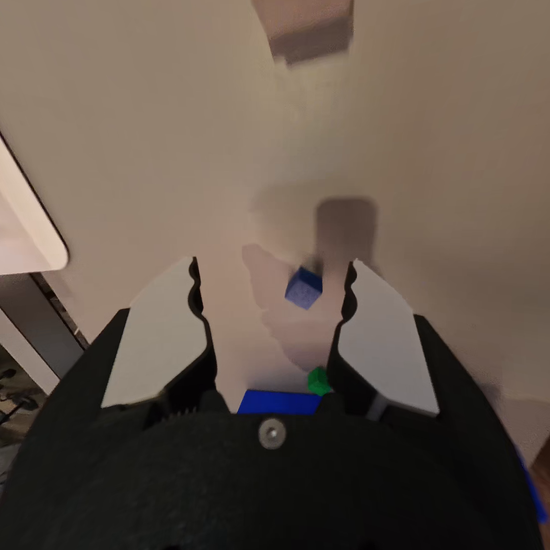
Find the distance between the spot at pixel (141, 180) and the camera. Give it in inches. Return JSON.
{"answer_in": 8.2}
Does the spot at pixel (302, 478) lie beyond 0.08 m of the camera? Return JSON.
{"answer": false}
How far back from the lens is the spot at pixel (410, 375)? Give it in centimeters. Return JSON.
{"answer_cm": 6.6}
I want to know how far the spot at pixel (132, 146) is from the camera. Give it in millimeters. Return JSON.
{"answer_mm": 195}
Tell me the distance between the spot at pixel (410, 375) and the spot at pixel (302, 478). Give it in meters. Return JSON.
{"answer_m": 0.042}
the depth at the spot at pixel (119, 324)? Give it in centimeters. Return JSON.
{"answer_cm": 7.9}
